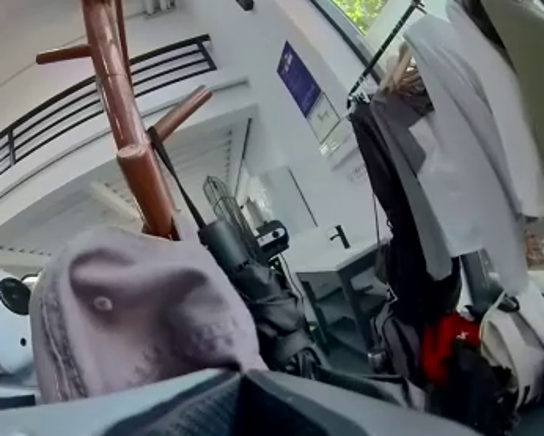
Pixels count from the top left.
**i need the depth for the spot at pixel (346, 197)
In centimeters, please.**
156.0 cm

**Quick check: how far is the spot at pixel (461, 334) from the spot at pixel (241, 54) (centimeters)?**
257.1 cm

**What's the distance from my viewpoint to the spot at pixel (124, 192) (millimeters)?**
2911 mm

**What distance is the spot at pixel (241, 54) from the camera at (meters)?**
2.013 m

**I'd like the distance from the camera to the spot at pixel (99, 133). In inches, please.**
71.2 in

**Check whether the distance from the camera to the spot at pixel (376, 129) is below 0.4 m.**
No

